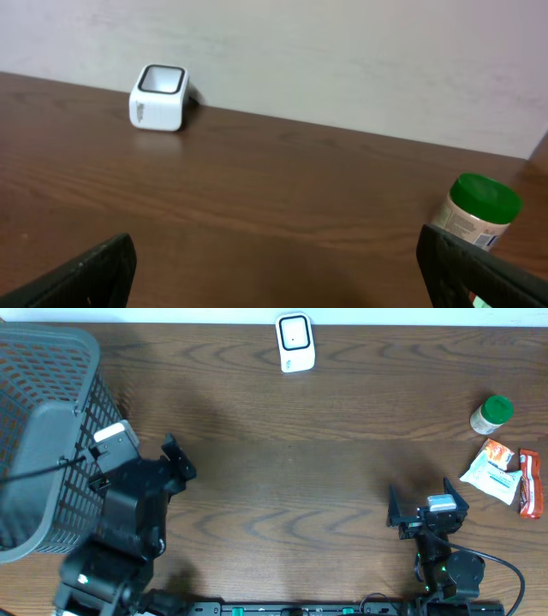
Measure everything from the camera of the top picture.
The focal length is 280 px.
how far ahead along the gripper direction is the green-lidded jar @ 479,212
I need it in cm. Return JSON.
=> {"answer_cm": 17.8}
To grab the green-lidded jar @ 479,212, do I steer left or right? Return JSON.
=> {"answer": "right"}
